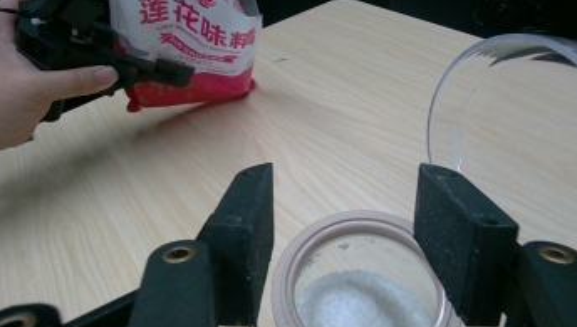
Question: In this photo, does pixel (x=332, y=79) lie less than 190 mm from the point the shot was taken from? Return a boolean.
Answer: false

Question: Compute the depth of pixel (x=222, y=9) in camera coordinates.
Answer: 335 mm

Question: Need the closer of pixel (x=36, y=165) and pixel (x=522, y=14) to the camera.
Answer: pixel (x=36, y=165)

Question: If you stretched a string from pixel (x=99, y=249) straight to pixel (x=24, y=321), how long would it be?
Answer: 279 mm

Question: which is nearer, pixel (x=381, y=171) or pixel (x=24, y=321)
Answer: pixel (x=24, y=321)

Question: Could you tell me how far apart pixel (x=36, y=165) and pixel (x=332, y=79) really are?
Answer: 341 mm

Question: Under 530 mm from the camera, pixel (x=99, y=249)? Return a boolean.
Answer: true

